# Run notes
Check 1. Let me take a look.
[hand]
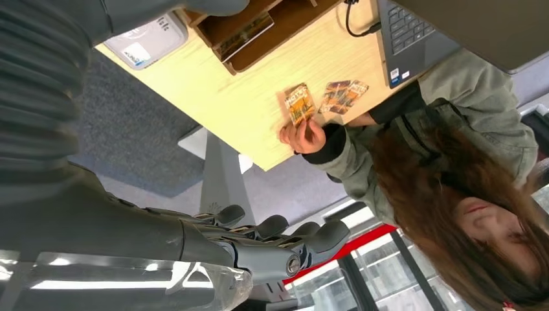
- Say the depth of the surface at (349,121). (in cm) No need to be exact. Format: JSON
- {"value_cm": 79}
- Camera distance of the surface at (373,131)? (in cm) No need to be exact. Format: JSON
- {"value_cm": 83}
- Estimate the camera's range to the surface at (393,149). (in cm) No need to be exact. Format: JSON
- {"value_cm": 75}
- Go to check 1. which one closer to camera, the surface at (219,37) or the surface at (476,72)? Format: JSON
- {"value": "surface at (219,37)"}
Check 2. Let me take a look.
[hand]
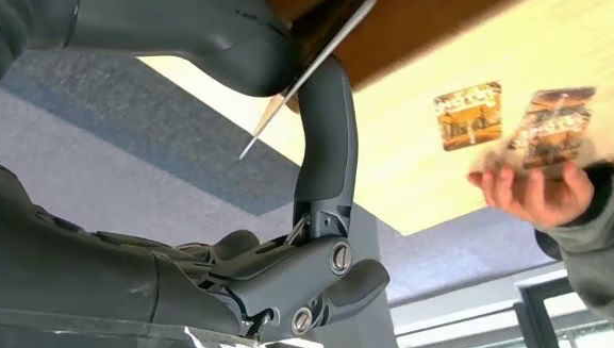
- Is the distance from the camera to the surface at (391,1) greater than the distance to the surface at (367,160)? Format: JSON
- {"value": false}
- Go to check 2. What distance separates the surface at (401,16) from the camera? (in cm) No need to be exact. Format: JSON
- {"value_cm": 16}
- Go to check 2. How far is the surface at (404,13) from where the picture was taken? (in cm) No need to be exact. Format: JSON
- {"value_cm": 16}
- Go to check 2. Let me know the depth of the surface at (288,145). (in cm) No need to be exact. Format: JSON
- {"value_cm": 46}
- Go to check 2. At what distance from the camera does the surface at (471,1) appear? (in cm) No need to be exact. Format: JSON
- {"value_cm": 14}
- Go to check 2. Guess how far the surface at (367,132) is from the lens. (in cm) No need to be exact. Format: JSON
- {"value_cm": 45}
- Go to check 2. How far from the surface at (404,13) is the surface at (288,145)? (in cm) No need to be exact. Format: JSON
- {"value_cm": 31}
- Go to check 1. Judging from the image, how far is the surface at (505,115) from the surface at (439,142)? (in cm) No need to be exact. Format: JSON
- {"value_cm": 14}
